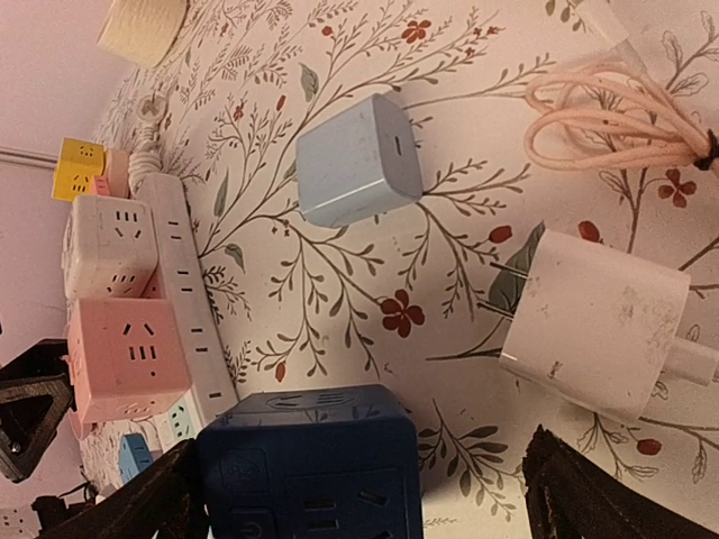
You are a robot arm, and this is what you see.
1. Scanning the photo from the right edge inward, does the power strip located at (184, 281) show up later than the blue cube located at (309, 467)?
Yes
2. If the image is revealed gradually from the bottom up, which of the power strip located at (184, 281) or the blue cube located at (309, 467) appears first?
The blue cube
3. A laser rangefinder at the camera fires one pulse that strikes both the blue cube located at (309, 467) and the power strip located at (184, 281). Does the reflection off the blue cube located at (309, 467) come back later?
No
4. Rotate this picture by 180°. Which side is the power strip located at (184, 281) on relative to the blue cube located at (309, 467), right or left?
Right
